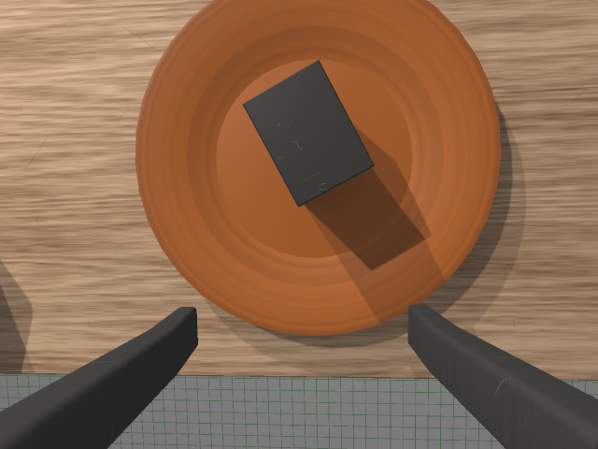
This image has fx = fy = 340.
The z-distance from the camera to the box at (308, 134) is 17.8 cm.
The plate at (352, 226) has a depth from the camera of 24.4 cm.
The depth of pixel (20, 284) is 26.8 cm.
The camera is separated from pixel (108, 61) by 24.9 cm.
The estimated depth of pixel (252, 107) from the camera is 17.9 cm.
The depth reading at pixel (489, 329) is 24.7 cm.
